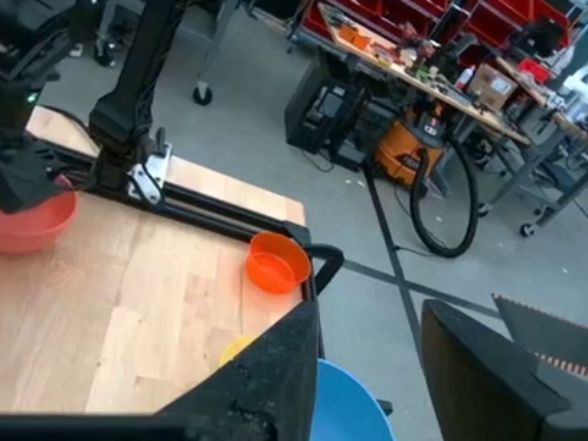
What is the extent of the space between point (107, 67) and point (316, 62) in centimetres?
128.2

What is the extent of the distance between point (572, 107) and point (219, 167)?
8.388 feet

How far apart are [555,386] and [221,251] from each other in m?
0.78

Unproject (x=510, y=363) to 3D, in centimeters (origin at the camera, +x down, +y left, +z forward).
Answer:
(2.2, -3.4, 7.0)

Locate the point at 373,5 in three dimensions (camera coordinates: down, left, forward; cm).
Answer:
(-193.3, -72.5, 421.5)

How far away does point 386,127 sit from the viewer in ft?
10.36

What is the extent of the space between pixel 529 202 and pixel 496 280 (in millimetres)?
1939

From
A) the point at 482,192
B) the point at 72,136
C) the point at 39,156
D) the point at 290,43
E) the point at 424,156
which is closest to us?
the point at 39,156

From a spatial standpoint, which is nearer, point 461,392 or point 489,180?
point 461,392

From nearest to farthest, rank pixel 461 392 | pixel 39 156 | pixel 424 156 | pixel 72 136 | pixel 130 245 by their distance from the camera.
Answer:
pixel 461 392, pixel 39 156, pixel 130 245, pixel 72 136, pixel 424 156

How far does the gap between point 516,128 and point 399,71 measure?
1.10 metres

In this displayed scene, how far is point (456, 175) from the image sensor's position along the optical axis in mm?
3826

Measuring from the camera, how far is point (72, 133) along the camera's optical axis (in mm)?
856

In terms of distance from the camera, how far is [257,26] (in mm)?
4593

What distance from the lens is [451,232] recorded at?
10.753 feet

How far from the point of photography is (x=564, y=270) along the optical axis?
3.79 meters

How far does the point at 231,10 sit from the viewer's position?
294.1 centimetres

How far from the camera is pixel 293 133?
3121mm

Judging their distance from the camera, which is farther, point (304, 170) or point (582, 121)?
point (582, 121)

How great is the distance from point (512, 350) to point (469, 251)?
3363mm

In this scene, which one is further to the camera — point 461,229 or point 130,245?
point 461,229

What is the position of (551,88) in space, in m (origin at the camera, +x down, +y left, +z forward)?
(-1.064, -2.076, 3.661)

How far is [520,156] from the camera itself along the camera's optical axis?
394.0 cm
